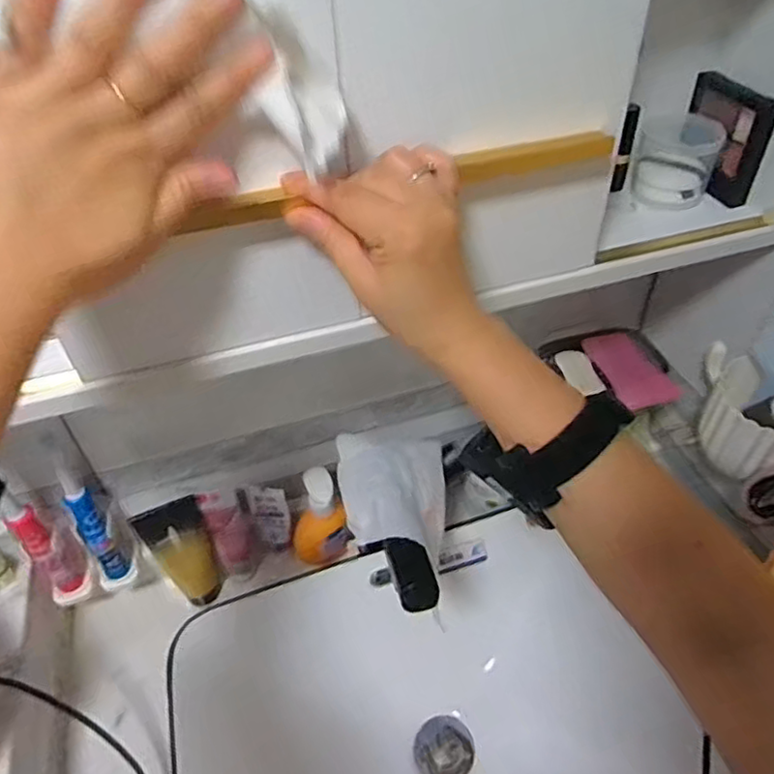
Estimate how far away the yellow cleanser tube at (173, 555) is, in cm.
64.7
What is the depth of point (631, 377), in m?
0.622
